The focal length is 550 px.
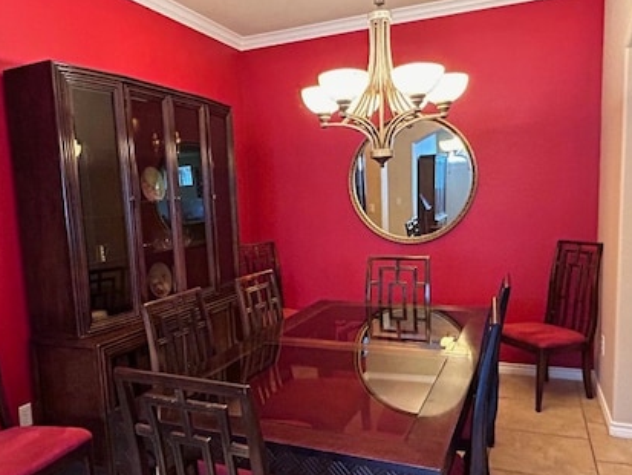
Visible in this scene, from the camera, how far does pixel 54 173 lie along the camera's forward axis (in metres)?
2.43

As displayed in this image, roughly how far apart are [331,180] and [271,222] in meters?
0.64

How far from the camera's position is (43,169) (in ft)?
8.07

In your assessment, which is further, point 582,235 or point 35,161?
point 582,235

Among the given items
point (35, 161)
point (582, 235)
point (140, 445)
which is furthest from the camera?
point (582, 235)

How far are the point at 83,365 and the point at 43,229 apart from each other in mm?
660

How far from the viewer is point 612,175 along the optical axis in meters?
3.22

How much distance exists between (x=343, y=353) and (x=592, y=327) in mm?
2062

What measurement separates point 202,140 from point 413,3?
1809 millimetres

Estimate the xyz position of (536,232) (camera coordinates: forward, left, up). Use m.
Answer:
(3.93, -1.53, 0.03)

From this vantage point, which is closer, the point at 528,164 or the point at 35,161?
the point at 35,161

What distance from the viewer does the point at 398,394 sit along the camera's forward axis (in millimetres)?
1794

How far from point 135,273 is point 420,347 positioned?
1.45m

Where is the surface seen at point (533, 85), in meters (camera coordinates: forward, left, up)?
(3.88, -1.47, 1.03)

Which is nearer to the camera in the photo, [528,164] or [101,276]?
[101,276]

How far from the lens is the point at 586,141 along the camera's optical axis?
3782mm

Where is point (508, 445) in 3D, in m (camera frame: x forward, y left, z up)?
(2.97, -1.03, -1.12)

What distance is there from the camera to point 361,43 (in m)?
4.23

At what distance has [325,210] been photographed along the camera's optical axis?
445cm

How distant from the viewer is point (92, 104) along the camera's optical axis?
2.57m

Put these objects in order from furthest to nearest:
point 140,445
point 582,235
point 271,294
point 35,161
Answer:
1. point 582,235
2. point 271,294
3. point 35,161
4. point 140,445

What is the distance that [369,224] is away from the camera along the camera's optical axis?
169 inches

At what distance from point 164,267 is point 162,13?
1757 millimetres
